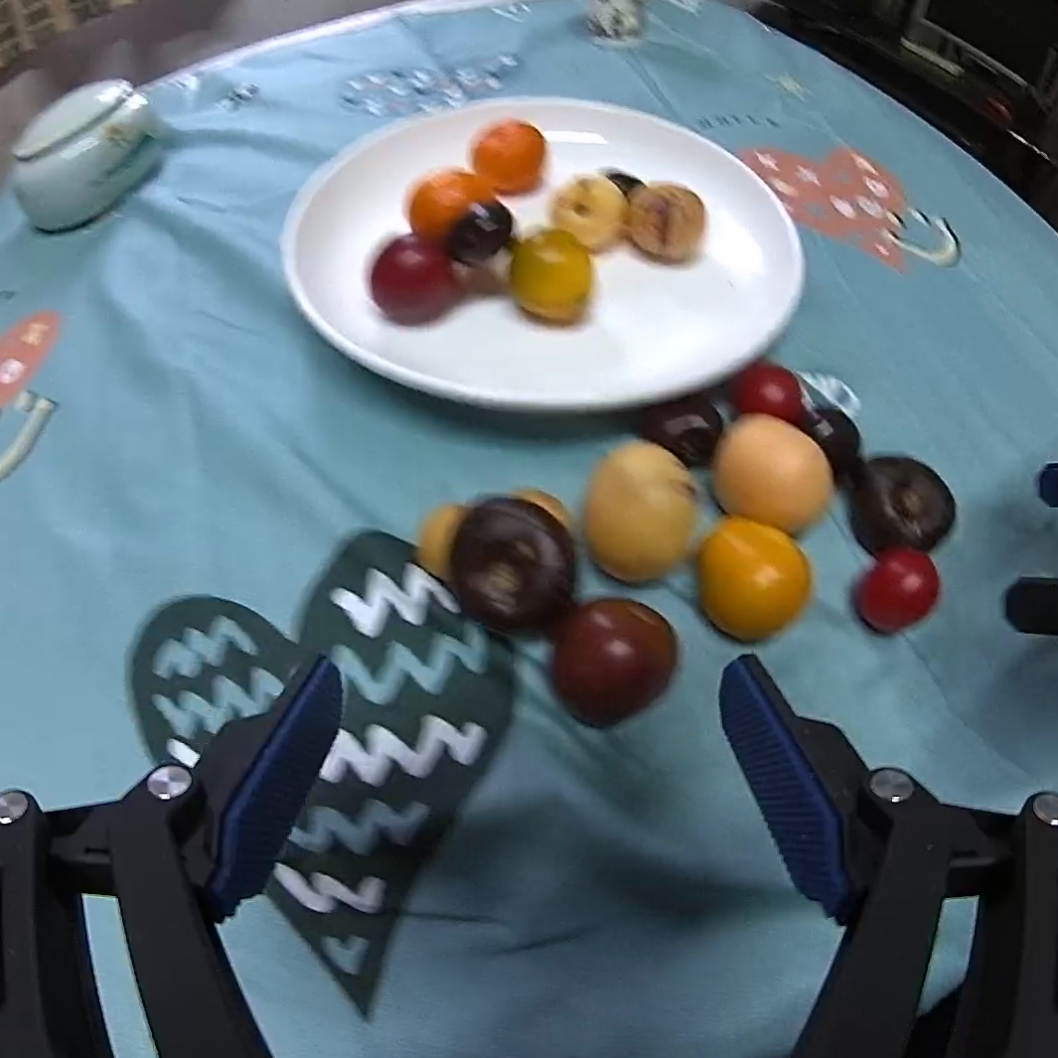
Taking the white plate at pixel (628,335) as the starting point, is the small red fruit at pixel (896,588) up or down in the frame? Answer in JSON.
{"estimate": "down"}
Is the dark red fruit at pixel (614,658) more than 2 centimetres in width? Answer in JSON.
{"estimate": true}
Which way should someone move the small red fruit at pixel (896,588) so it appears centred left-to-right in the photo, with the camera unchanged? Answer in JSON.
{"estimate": "left"}
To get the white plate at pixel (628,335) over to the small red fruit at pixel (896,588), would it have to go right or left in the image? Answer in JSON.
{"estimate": "right"}
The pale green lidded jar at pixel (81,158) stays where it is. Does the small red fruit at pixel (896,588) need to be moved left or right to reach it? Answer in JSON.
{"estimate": "left"}
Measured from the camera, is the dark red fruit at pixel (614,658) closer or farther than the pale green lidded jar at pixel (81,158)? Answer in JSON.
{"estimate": "closer"}
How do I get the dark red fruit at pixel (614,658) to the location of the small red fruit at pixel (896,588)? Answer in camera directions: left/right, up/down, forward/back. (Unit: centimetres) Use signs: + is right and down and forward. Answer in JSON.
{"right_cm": 10.4, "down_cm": -1.3, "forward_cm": 1.8}
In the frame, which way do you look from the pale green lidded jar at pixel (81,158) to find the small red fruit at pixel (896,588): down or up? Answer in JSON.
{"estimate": "down"}
